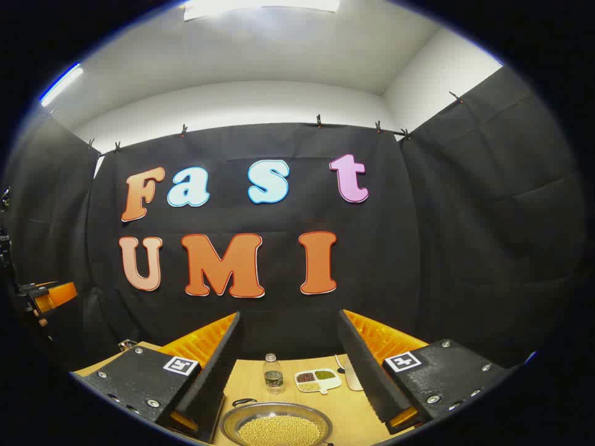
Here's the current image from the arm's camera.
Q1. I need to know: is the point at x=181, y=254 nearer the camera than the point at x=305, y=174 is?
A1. Yes.

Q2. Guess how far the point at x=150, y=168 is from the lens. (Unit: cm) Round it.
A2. 79

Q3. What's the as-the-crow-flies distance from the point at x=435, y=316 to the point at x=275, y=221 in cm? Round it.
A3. 96

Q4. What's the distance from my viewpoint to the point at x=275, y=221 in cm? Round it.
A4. 86

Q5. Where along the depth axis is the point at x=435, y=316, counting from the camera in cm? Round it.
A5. 70

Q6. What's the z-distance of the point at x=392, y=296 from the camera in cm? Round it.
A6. 83

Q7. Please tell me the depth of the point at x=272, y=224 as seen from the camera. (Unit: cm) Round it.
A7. 85

